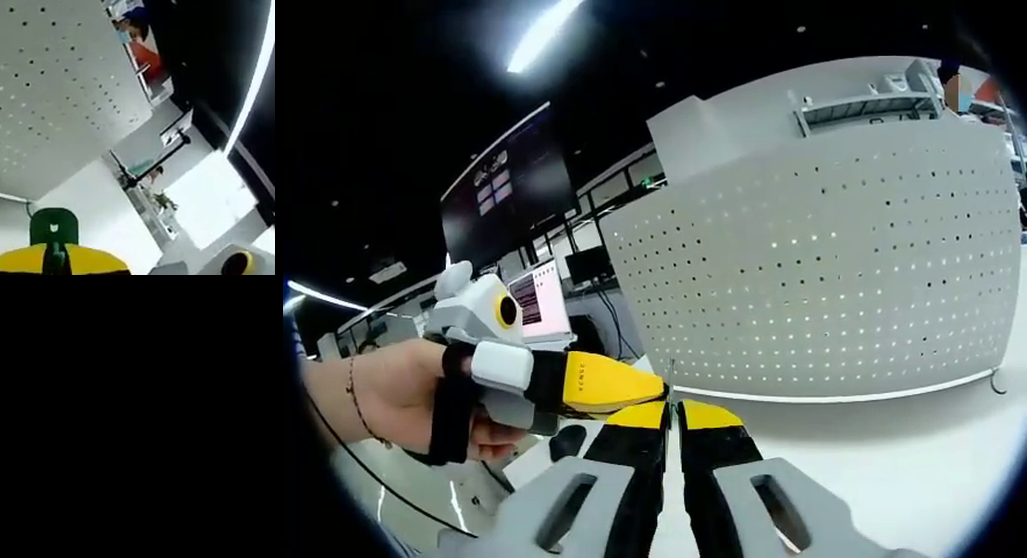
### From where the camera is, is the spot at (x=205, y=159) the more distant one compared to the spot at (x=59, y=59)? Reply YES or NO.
YES

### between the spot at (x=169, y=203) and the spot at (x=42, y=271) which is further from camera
spot at (x=169, y=203)

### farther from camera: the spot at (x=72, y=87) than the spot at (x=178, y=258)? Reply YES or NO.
NO

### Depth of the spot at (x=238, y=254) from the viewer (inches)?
6.7

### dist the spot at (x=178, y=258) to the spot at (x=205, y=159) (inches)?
84.1

